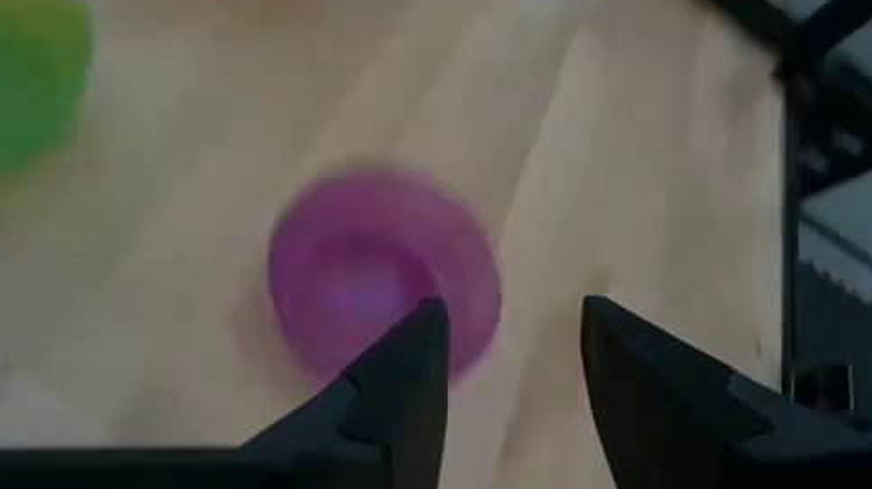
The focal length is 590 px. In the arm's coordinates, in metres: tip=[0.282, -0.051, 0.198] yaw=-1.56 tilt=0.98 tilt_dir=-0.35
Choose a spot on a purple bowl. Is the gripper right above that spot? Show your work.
Purple bowl: pixel (379, 247)
Spot straight below the gripper: (280, 469)
Gap right in the image ≈ 0.034 m
Gap up in the image ≈ 0.118 m
Image right, in the arm's axes = (cos(yaw), sin(yaw)) = (cos(-1.56), sin(-1.56)) = (0.011, -1.000)
Image up, in the arm's axes = (-sin(yaw), cos(yaw)) = (1.000, 0.011)
Move = gap right × image right + gap up × image up = 0.034 × (0.011, -1.000) + 0.118 × (1.000, 0.011) = (0.118, -0.033) m
Goal = tip + move = (0.282, -0.051) + (0.118, -0.033) = (0.400, -0.084) m
Distance to move = √(0.118² + (-0.033)²) = 0.123 m
Lined up (within 0.02 m)? 0.123 ≥ 0.02, so no
